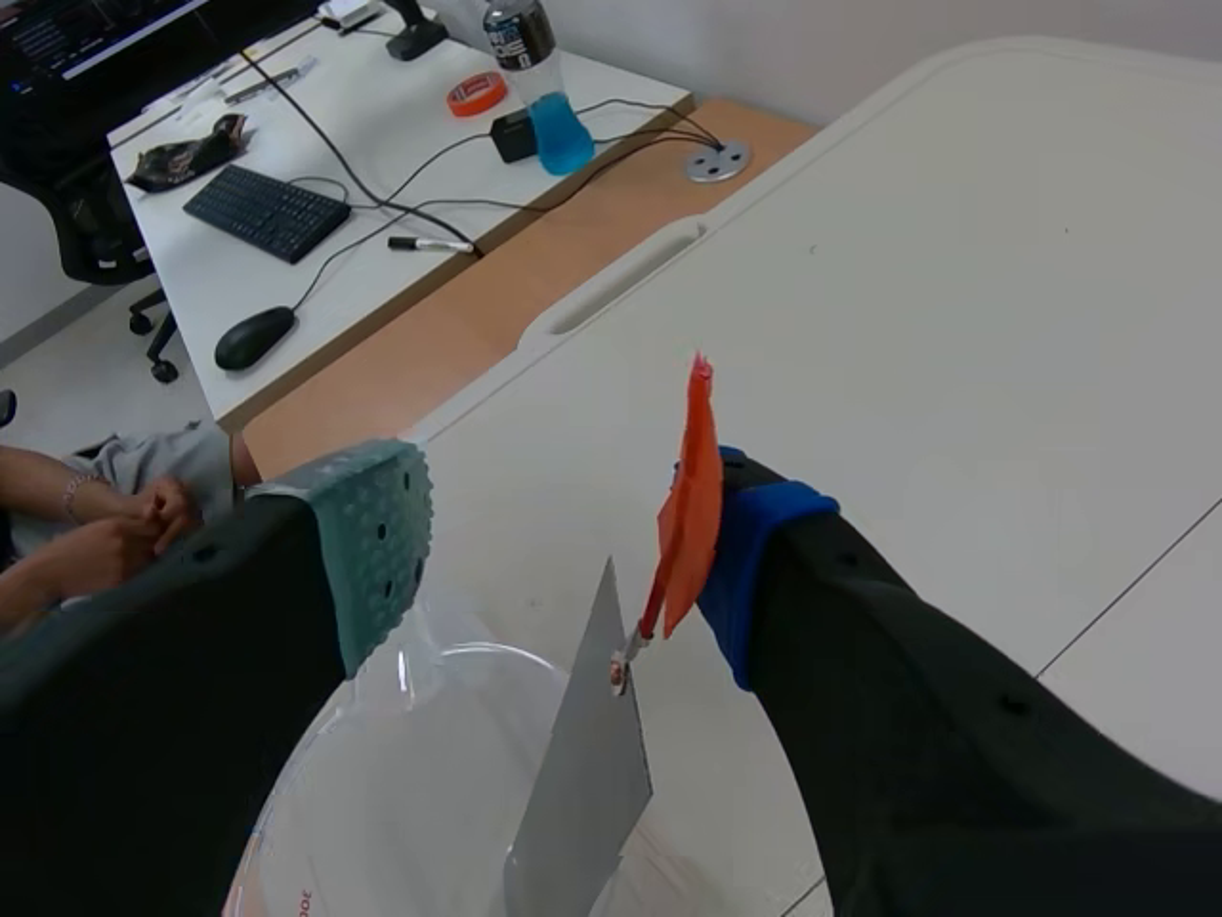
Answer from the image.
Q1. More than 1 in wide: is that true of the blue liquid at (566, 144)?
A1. Yes

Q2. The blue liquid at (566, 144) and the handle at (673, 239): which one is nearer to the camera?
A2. Measured from the camera, the closer of the blue liquid at (566, 144) and the handle at (673, 239) is the handle.

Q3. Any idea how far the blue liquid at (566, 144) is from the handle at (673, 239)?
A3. The real-world distance between the blue liquid at (566, 144) and the handle at (673, 239) is approximately 539 mm.

